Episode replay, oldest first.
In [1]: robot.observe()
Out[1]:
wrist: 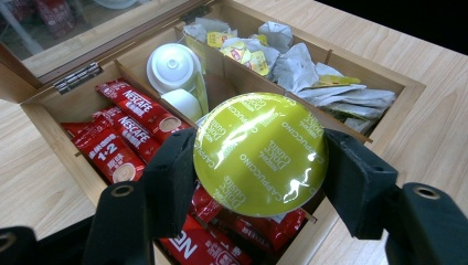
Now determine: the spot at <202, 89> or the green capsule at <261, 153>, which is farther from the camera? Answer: spot at <202, 89>
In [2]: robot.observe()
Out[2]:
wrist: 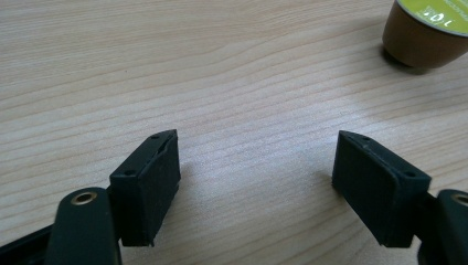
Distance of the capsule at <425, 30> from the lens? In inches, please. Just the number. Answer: 4.3
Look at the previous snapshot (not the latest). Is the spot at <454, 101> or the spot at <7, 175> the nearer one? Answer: spot at <7, 175>
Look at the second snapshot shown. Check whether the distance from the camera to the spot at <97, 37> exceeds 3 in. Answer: Yes
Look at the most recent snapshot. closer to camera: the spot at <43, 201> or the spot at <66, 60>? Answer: spot at <43, 201>
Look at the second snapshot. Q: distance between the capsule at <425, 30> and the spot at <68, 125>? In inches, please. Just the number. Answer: 6.9
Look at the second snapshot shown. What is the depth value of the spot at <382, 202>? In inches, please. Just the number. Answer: 2.5
